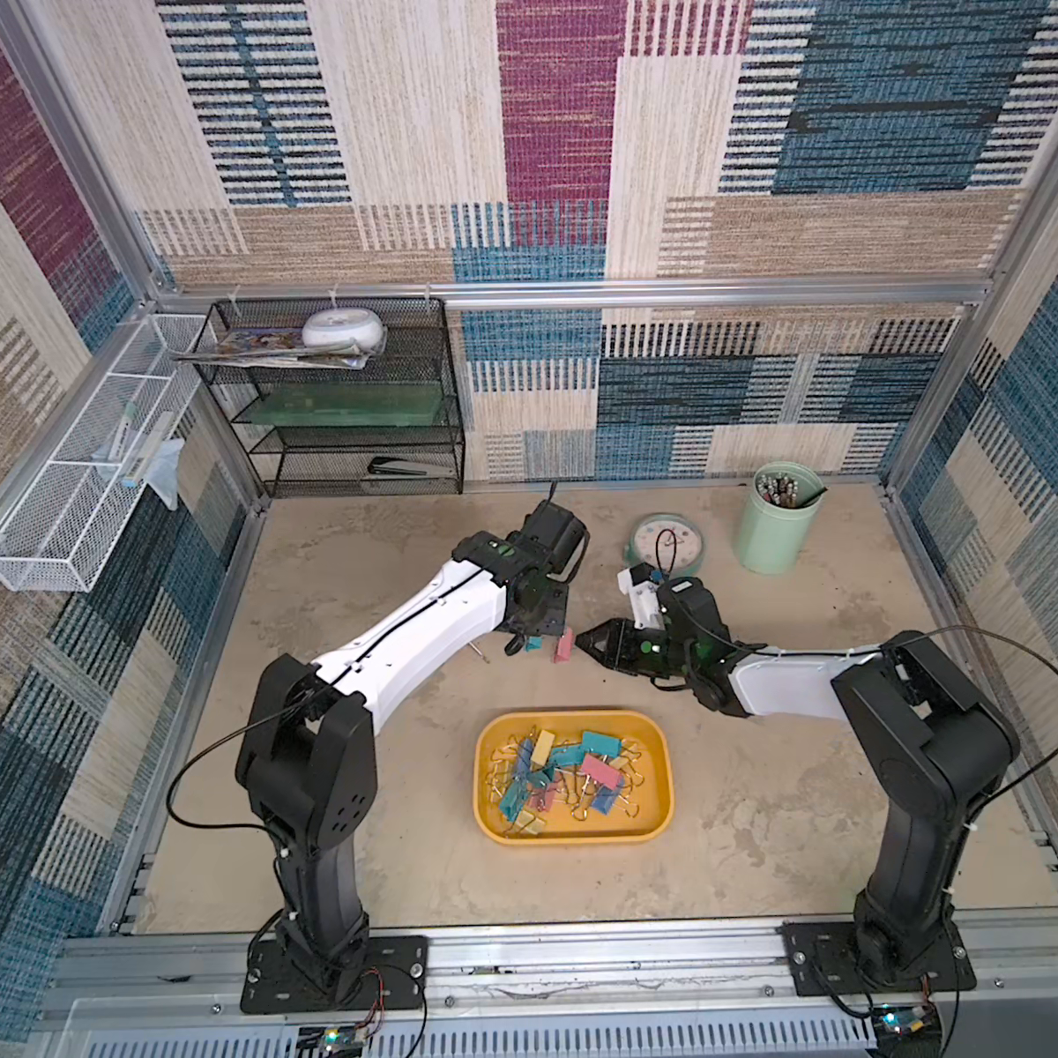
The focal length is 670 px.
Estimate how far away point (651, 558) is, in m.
1.097
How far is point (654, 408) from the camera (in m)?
1.147
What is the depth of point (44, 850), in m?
0.749
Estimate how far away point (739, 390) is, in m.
1.123
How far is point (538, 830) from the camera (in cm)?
83.0
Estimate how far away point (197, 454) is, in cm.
109.0
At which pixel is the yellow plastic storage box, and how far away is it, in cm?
(541, 778), 83.7 cm
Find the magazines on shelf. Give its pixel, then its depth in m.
(245, 347), 0.928 m
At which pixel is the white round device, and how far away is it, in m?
(341, 326), 0.918 m
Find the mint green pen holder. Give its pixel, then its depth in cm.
(771, 539), 105.3 cm
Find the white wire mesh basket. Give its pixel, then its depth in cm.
(59, 537), 71.2 cm
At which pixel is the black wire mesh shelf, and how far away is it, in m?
(359, 394), 1.074 m
